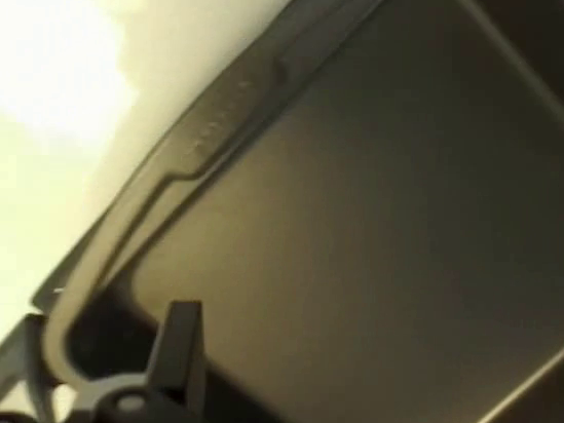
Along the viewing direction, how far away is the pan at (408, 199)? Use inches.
Looks like 13.3 inches.
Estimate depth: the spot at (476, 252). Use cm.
35.1 centimetres.
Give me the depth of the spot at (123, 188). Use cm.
Its depth is about 32.1 centimetres.
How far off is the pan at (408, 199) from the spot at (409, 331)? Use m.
Roughly 0.066 metres in a straight line.
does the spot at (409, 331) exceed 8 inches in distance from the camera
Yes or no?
Yes.
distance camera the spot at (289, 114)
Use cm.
Approximately 31.7 centimetres.
